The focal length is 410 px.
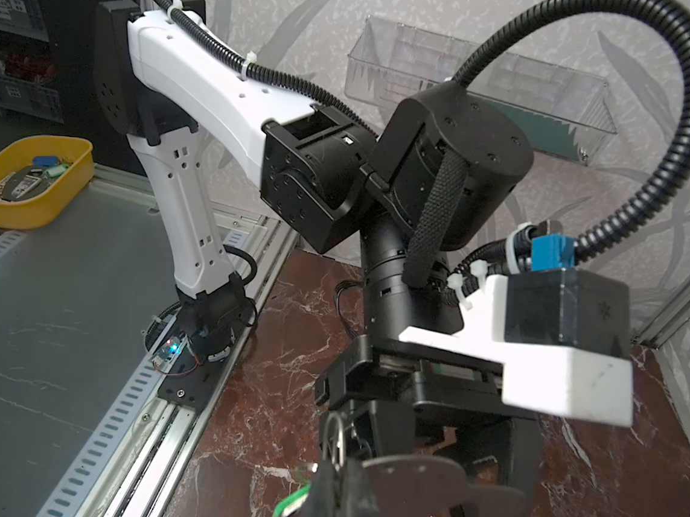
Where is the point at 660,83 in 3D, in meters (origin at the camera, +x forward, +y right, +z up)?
(0.576, 0.442, 0.231)

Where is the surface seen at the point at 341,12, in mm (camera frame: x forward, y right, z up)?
(614, -6, 354)

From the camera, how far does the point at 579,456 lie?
2.003 feet

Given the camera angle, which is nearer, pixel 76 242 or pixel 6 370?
pixel 6 370

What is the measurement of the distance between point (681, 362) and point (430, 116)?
2.692ft

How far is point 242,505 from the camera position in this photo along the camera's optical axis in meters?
0.503

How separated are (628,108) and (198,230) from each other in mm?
631

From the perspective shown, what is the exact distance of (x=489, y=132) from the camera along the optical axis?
213 millimetres

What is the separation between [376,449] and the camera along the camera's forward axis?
177 mm

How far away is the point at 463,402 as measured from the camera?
7.77 inches

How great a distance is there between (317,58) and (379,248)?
20.30 inches

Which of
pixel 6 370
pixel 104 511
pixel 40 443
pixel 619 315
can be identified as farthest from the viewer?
pixel 6 370

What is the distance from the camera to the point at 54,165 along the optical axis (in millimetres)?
861

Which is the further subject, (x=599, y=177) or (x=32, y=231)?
(x=32, y=231)

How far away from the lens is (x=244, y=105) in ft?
0.932

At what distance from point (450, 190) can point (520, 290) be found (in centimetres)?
6.4

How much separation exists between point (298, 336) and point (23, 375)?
39.4 cm

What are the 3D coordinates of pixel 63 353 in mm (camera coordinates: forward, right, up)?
(600, -419, -131)

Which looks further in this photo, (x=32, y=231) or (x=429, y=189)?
(x=32, y=231)

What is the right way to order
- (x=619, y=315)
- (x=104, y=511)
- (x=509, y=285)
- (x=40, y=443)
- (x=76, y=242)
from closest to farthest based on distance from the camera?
(x=619, y=315) → (x=509, y=285) → (x=104, y=511) → (x=40, y=443) → (x=76, y=242)

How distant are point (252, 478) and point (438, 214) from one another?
0.458 metres

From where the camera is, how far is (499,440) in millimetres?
207

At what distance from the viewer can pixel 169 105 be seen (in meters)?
0.384
